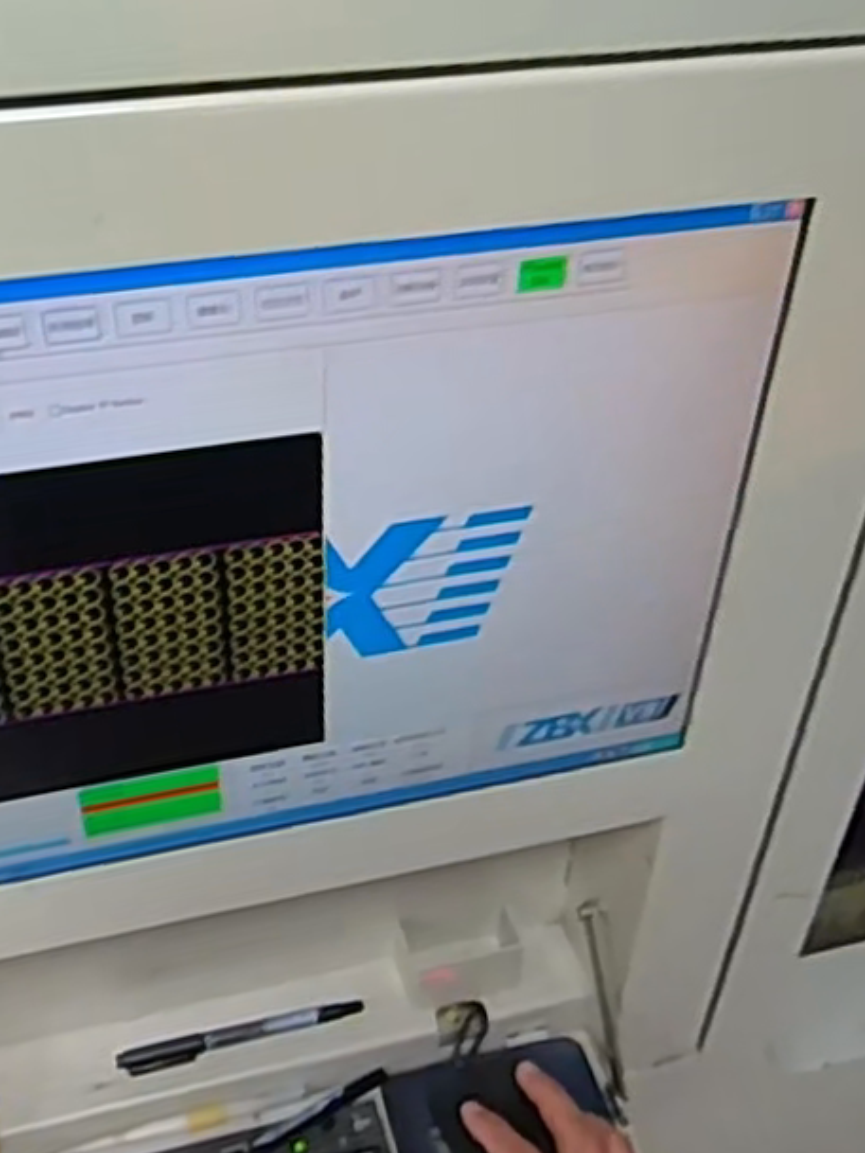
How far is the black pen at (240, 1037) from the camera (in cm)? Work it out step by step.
Edge pixels: (116, 1067), (364, 1005)
Real size across the line of sight ≈ 14.2 cm
Apparent size = sqrt((364 - 116)^2 + (1067 - 1005)^2) = 256 px
Focal length ≈ 1190 px
Depth = focal length * real size / apparent size = 1190 * 14.2 / 256 = 66.0 cm
